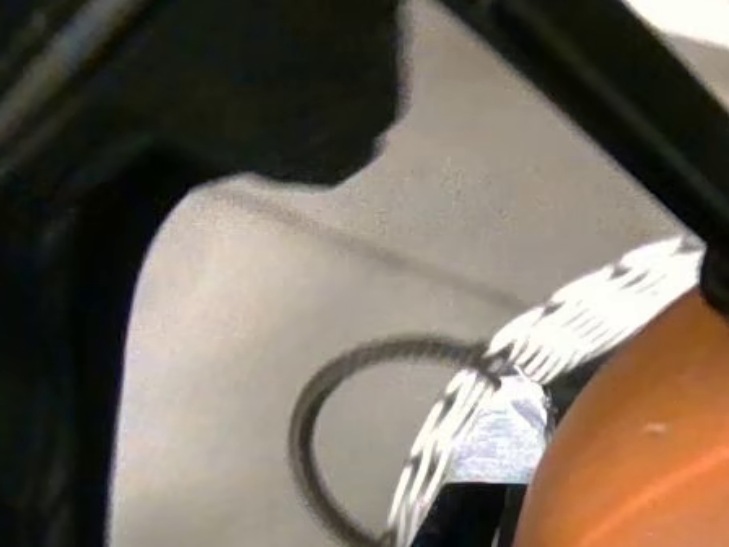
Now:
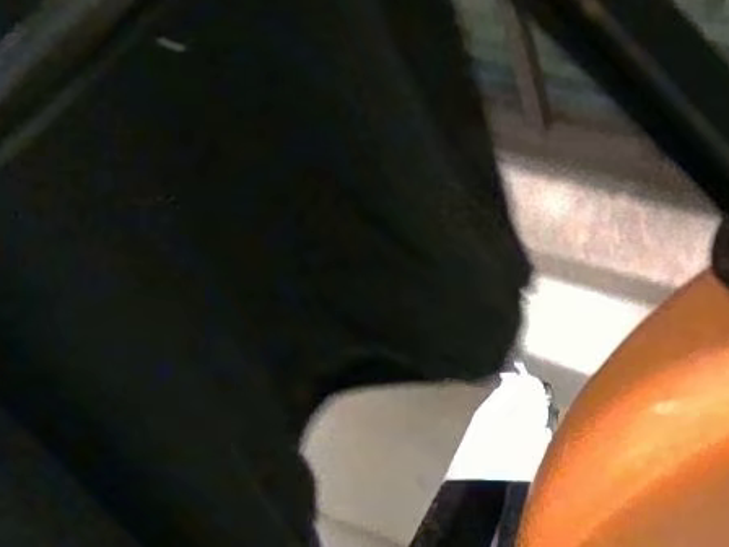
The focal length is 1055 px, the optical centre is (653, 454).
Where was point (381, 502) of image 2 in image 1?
[368, 202]
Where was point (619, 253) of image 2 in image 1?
out of view
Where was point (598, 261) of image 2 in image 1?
out of view
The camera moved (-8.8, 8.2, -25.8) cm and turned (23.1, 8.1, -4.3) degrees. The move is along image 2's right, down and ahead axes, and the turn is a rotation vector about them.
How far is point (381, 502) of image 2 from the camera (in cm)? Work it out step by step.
Match in image 1: (368, 202)
Lens distortion: small
Without the rotation = (368, 202) rotated by (-23.1, -8.1, 4.3) degrees = (210, 605)
Disparity in x = 210 - 381 = -171 px
Pixels from centre = 210 - 653 = -443 px
Depth = (focal length * move right - pixels from centre * move ahead) / disparity = (1055 * (-8.8) - (-443) * (-25.8)) / (-171) = (-9284 - 11429.4) / (-171) = -20713.4 / (-171) = 121.1 cm
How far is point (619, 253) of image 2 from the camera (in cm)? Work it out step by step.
Match in image 1: out of view, so can't triangulate
Depth by eye: about 100.6 cm
